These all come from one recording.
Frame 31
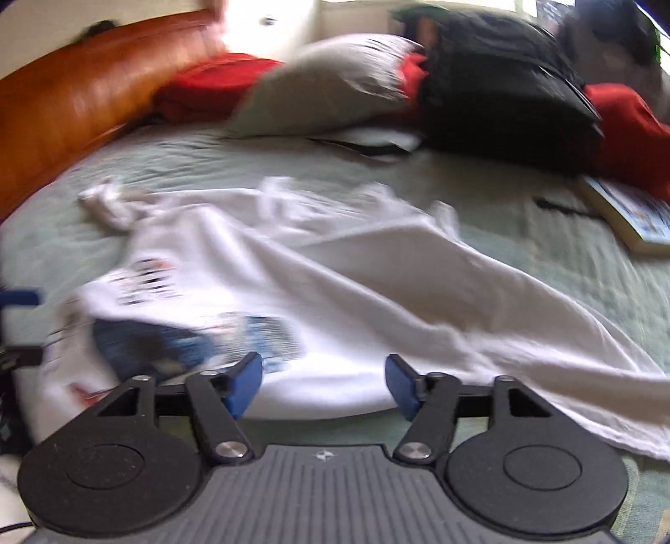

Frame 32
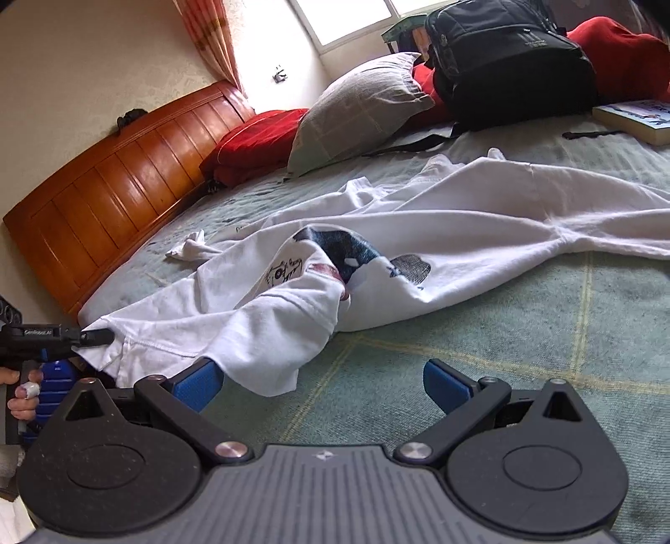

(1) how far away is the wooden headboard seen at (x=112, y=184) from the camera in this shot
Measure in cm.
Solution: 111.3
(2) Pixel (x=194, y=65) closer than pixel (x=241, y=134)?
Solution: No
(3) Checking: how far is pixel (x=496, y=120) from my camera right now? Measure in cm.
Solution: 47.6
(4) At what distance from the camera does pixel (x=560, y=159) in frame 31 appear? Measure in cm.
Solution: 38.9
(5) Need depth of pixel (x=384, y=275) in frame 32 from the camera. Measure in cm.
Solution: 19.5
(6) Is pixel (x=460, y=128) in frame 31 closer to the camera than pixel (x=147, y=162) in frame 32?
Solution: Yes
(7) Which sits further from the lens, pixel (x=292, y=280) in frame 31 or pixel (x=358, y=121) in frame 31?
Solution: pixel (x=358, y=121) in frame 31
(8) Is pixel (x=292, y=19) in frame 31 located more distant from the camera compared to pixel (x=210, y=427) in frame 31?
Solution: Yes
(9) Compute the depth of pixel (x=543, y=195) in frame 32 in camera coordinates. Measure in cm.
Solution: 22.7
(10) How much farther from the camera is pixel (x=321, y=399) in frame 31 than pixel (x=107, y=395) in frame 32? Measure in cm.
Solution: 11.2
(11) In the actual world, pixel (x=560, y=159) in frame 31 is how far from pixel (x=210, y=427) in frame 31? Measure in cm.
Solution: 59.7
